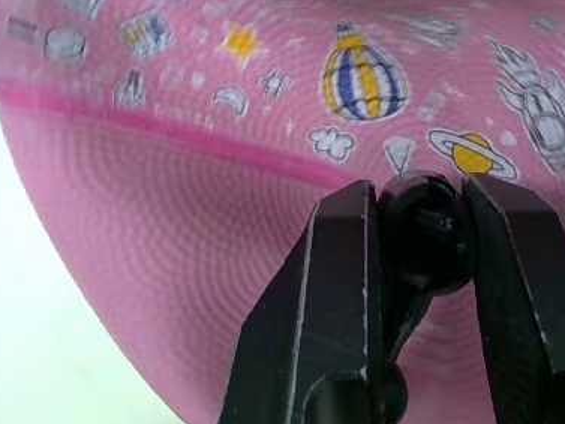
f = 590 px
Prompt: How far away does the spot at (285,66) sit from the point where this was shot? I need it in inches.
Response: Somewhere near 4.5 inches.

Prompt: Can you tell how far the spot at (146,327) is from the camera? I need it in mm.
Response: The depth is 117 millimetres.

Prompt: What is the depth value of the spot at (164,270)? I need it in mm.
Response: Looks like 118 millimetres.

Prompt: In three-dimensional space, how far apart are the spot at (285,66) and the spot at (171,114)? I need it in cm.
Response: approx 2.5 centimetres

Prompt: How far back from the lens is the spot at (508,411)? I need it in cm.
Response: Close to 6.9 centimetres.

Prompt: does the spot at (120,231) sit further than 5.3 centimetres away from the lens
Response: yes

